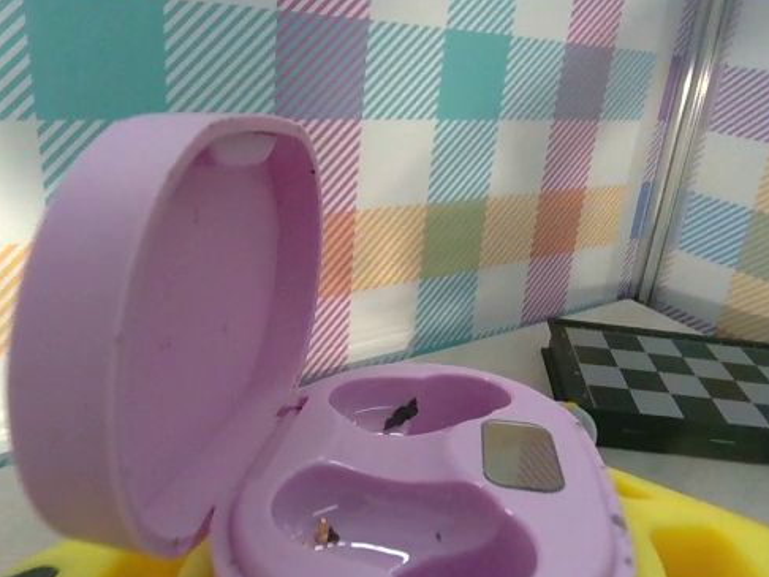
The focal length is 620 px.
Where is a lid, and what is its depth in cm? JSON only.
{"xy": [166, 299], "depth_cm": 6.5}
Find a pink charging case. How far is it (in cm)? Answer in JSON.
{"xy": [166, 429], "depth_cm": 6.6}
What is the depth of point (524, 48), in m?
0.669
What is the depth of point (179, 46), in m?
0.463
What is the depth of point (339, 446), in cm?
7.0
